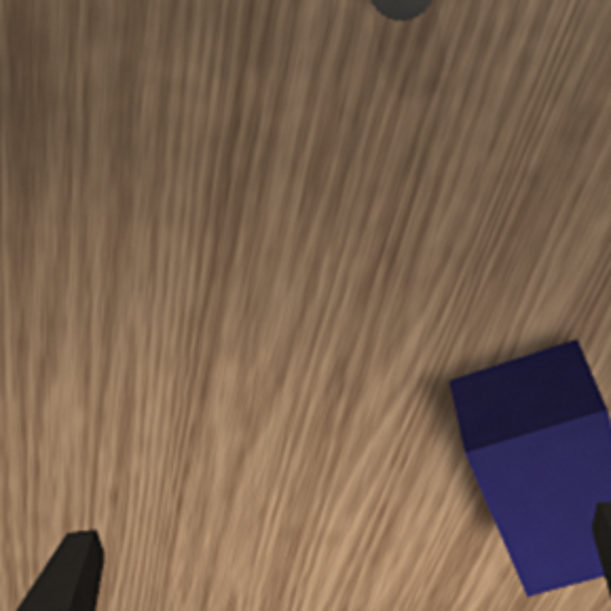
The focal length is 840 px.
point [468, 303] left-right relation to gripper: right
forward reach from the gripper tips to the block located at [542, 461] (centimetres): 9.8
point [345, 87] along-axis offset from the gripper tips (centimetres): 13.1
